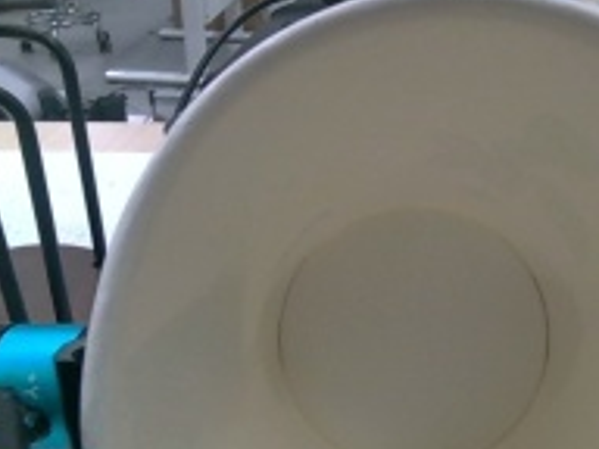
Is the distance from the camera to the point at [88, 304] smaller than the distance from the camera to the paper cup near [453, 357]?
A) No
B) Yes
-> A) No
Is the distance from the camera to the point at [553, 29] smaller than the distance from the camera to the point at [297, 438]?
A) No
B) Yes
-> B) Yes
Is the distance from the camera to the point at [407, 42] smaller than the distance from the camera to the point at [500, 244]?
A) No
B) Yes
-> B) Yes
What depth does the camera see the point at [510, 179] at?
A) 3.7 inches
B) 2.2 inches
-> A) 3.7 inches
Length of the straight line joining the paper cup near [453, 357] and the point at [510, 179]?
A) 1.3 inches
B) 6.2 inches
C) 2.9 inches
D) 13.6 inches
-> A) 1.3 inches
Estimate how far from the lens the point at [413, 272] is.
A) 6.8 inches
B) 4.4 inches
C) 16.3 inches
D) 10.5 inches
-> B) 4.4 inches
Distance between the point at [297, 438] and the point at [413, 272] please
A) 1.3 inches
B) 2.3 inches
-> A) 1.3 inches
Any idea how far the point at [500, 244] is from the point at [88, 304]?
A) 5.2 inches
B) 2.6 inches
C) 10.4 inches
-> C) 10.4 inches
